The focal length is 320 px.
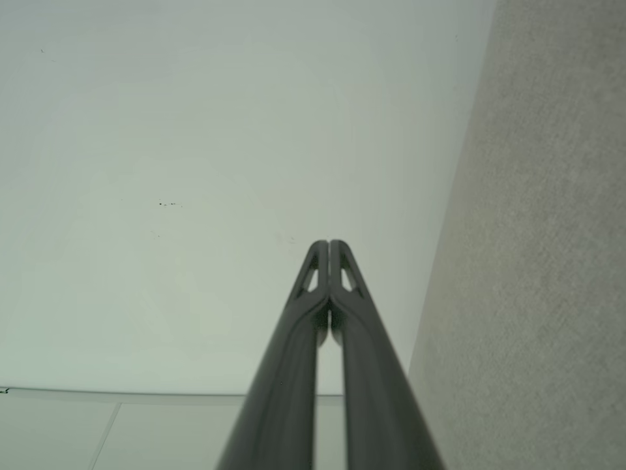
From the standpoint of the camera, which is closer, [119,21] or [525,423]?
[525,423]

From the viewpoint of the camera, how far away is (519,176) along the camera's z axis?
0.23 meters

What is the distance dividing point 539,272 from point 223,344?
85.0 cm

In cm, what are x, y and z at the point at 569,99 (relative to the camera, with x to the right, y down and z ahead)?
(14.9, -7.9, 17.4)

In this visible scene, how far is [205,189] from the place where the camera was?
633 millimetres

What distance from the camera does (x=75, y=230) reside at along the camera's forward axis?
0.69 meters

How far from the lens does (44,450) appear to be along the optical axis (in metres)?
0.79

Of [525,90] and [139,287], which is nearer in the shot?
[525,90]

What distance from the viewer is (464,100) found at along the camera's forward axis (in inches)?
19.87

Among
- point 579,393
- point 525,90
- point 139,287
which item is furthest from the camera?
point 139,287

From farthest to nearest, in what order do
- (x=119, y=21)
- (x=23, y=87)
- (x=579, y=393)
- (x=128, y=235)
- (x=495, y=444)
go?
(x=128, y=235)
(x=23, y=87)
(x=119, y=21)
(x=495, y=444)
(x=579, y=393)

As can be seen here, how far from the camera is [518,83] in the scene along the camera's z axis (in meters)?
0.23

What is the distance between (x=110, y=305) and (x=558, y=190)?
3.079ft

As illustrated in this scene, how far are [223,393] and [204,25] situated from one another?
943 millimetres

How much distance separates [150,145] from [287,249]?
0.33 m

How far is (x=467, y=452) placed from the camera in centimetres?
31.4

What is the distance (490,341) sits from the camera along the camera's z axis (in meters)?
0.27

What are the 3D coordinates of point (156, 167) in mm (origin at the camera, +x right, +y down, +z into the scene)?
(-294, -128, 606)

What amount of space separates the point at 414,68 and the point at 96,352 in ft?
3.57

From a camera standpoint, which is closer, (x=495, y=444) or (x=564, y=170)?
(x=564, y=170)

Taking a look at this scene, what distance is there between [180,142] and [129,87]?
0.377 feet

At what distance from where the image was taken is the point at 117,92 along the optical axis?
0.53 m

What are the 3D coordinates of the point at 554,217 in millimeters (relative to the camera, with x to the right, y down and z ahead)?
(149, -11, 187)
